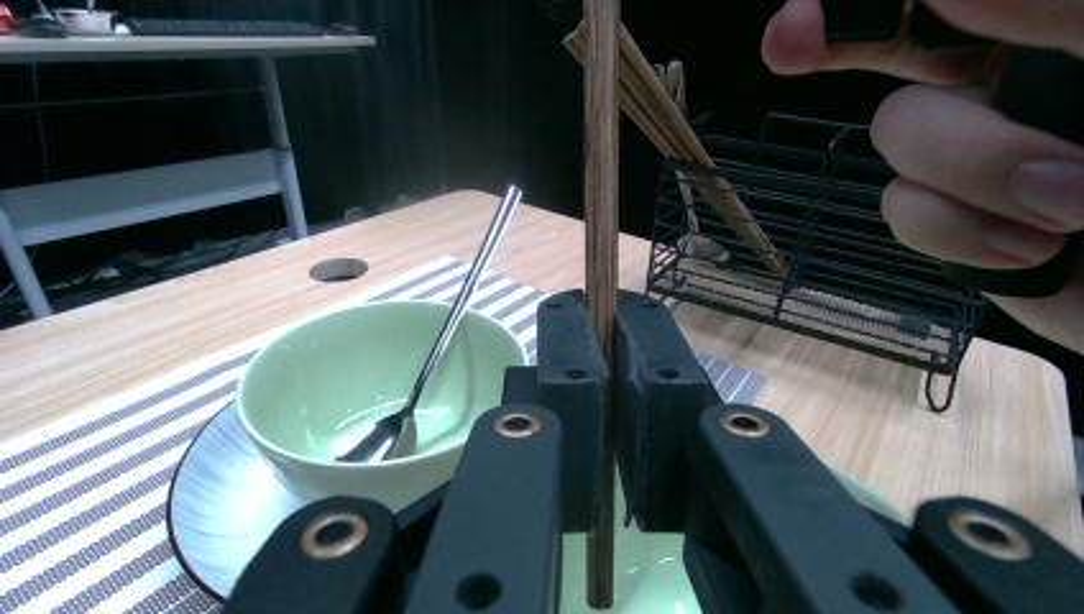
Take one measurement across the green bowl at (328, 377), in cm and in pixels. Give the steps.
Actual span ≈ 12.1 cm
Edge pixels: (273, 468), (494, 320)
Span in the image = √((494 - 273)² + (468 - 320)²) = 266 px
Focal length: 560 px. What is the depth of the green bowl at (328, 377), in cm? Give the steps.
Depth = focal length · actual span / span in the image = 560 · 12.1 / 266 = 25.5 cm
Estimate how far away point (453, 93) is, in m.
1.43
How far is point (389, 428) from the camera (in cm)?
26.0
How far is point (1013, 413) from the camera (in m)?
0.35
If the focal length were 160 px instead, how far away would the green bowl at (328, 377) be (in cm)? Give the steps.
Depth = focal length · actual span / span in the image = 160 · 12.1 / 266 = 7.3 cm
